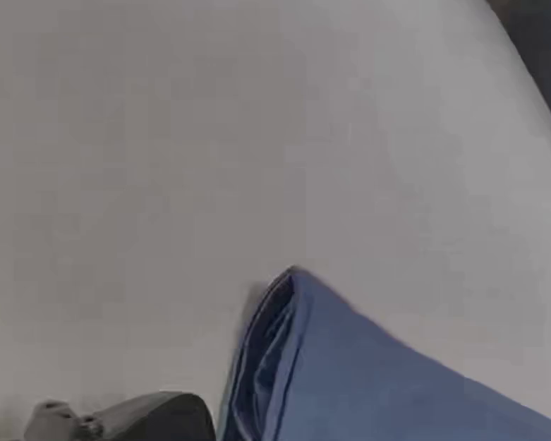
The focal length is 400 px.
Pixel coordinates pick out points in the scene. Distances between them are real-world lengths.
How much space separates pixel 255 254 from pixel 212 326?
3.6cm

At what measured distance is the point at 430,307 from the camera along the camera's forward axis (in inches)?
8.99

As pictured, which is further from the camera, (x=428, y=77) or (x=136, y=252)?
(x=428, y=77)

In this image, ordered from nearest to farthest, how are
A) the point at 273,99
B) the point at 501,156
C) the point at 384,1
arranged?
the point at 273,99
the point at 384,1
the point at 501,156

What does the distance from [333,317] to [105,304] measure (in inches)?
3.83

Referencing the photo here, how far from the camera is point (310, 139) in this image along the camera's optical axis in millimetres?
212

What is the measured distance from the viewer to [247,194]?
17.2 cm

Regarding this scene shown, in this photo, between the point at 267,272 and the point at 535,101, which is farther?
the point at 535,101

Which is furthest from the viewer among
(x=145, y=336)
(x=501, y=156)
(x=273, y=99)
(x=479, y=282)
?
(x=501, y=156)

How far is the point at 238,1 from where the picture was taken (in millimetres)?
212

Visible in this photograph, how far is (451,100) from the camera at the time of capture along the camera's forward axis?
0.40 metres

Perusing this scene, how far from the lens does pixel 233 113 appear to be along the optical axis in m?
0.18

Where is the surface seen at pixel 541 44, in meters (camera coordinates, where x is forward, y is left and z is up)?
(2.293, -1.859, 1.346)

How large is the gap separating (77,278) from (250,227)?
73mm

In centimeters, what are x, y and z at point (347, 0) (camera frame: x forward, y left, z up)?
(30.8, -5.0, 18.8)

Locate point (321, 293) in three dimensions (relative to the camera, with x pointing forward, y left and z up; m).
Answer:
(0.176, -0.019, -0.032)

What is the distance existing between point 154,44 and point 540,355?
409 millimetres

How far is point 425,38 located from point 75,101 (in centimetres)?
40.6

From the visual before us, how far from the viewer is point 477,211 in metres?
0.33

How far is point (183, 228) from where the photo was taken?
0.485 ft

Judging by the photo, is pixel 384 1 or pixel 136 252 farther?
pixel 384 1

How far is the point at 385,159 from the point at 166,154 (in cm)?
15.3

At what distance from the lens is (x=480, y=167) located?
38.2cm
